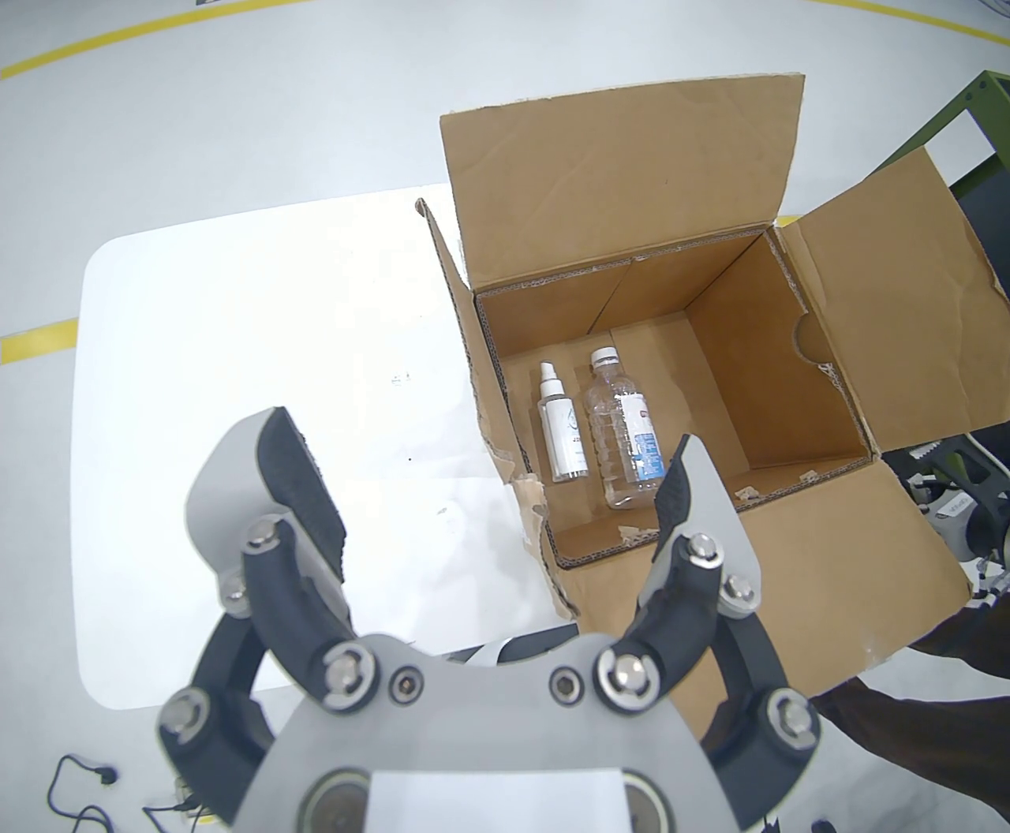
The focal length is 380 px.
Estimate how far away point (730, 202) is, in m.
0.32
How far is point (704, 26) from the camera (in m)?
1.51
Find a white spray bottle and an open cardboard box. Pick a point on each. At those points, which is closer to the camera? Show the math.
White spray bottle: pixel (563, 426), depth ≈ 41.6 cm
Open cardboard box: pixel (826, 568), depth ≈ 25.6 cm
Comparison: 25.6 < 41.6
Closer: open cardboard box
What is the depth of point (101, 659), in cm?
37.6
